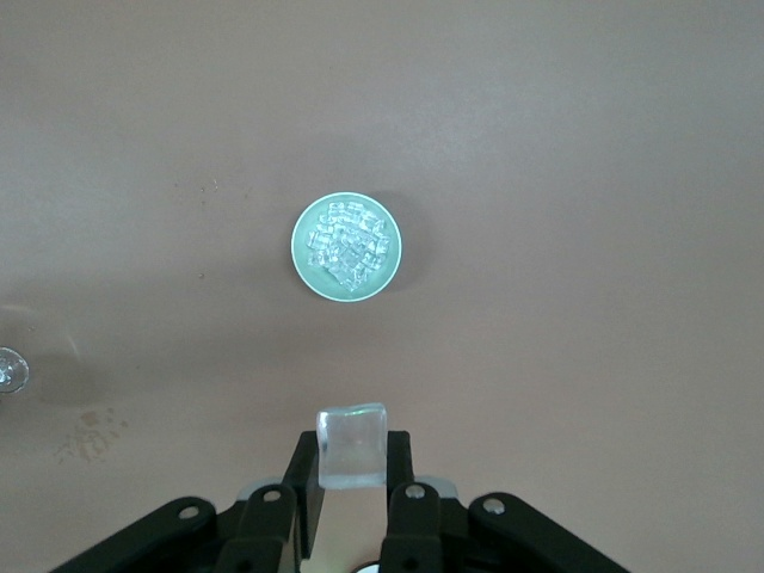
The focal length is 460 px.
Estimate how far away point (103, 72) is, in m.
0.563
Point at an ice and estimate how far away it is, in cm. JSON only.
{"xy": [351, 432], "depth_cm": 16.1}
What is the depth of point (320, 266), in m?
0.585
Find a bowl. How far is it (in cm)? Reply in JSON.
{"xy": [316, 277], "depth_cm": 58.4}
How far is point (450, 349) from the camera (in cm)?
64.0
